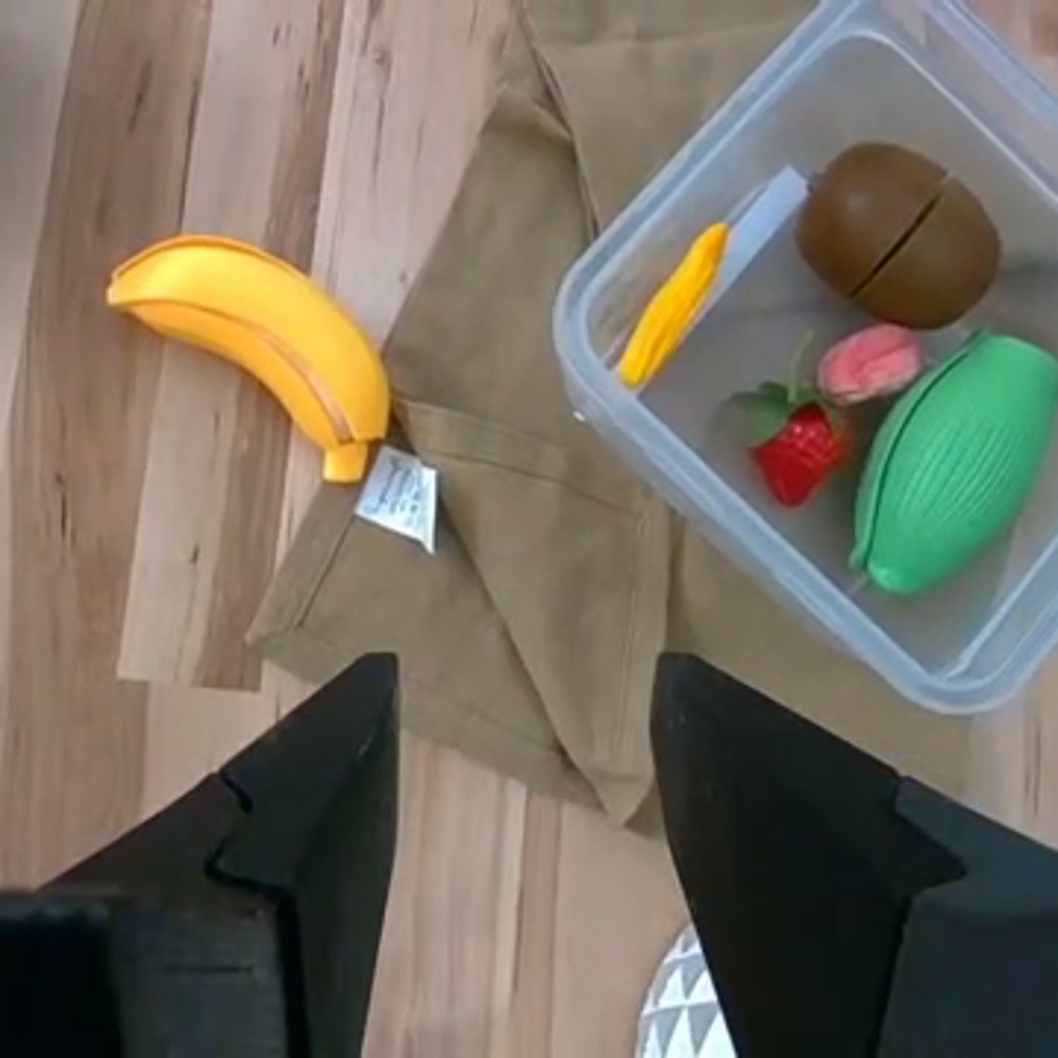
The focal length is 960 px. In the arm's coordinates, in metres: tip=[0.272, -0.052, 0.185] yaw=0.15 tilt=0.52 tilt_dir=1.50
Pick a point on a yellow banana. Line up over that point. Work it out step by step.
Yellow banana: at (204, 289)
Where the gripper would land: (409, 694)
Error right in the image ≈ -0.065 m
Error up in the image ≈ 0.120 m
Image right, in the arm's axes = (cos(yaw), sin(yaw)) = (cos(0.15), sin(0.15)) = (0.989, 0.149)
Image up, in the arm's axes = (-sin(yaw), cos(yaw)) = (-0.149, 0.989)
Move = error right × image right + error up × image up = -0.065 × (0.989, 0.149) + 0.120 × (-0.149, 0.989) = (-0.082, 0.109) m
New position = tip + move = (0.272, -0.052) + (-0.082, 0.109) = (0.190, 0.057) m
Length of the move = √((-0.082)² + 0.109²) = 0.136 m
Already lined up (within 0.02 m)? 0.136 ≥ 0.02, so no
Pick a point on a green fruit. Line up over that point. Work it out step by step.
Green fruit: at (962, 442)
Where the gripper would land: (409, 694)
Error right in the image ≈ 0.171 m
Error up in the image ≈ 0.078 m
Image right, in the arm's axes = (cos(yaw), sin(yaw)) = (cos(0.15), sin(0.15)) = (0.989, 0.149)
Image up, in the arm's axes = (-sin(yaw), cos(yaw)) = (-0.149, 0.989)
Move = error right × image right + error up × image up = 0.171 × (0.989, 0.149) + 0.078 × (-0.149, 0.989) = (0.157, 0.103) m
New position = tip + move = (0.272, -0.052) + (0.157, 0.103) = (0.429, 0.051) m
Length of the move = √(0.157² + 0.103²) = 0.188 m
Already lined up (within 0.02 m)? 0.188 ≥ 0.02, so no
